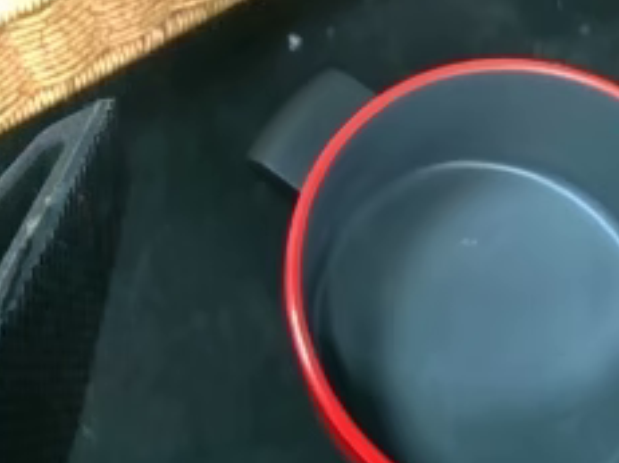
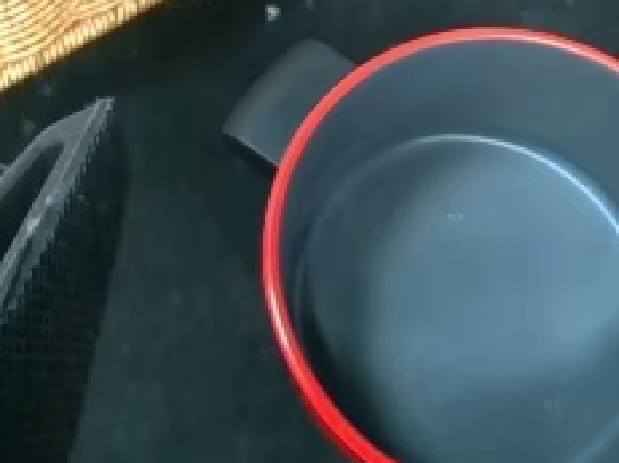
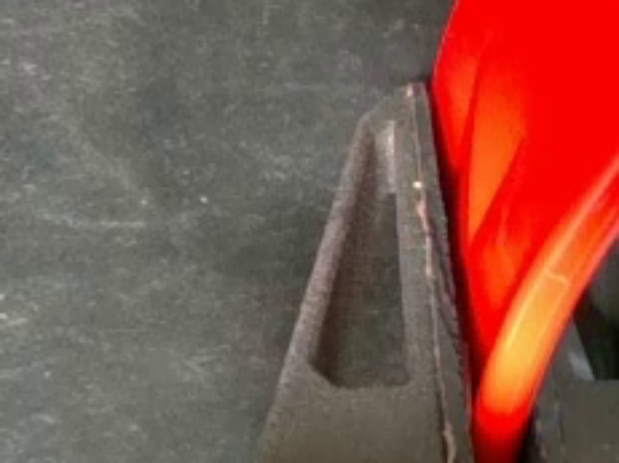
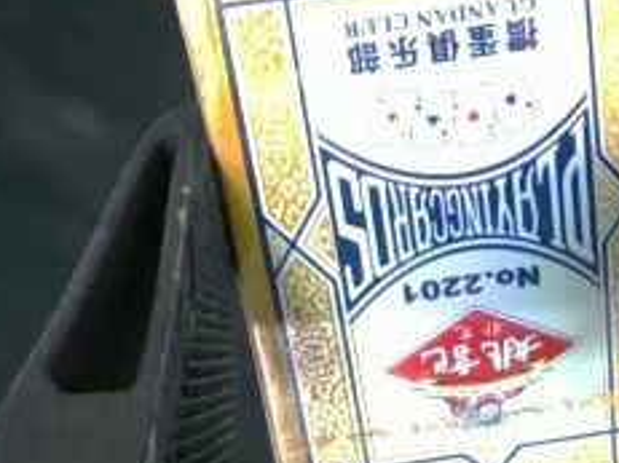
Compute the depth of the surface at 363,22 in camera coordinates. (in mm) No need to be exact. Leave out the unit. 93
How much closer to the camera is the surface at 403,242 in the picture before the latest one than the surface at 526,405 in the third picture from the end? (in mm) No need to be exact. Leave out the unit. 205
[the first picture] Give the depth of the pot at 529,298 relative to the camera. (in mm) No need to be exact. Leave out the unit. 319
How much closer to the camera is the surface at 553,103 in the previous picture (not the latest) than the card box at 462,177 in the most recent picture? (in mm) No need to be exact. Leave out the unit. 25
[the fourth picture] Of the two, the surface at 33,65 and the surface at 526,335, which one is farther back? surface at 33,65
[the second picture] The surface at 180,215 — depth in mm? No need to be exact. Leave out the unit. 318
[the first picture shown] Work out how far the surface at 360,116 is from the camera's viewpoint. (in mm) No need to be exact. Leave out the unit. 274
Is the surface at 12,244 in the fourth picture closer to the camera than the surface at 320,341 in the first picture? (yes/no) Yes.
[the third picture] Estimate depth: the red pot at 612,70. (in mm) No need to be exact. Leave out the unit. 67
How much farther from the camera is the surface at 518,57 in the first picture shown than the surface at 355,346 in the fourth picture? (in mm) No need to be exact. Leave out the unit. 246
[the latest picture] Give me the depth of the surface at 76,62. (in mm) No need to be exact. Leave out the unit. 172
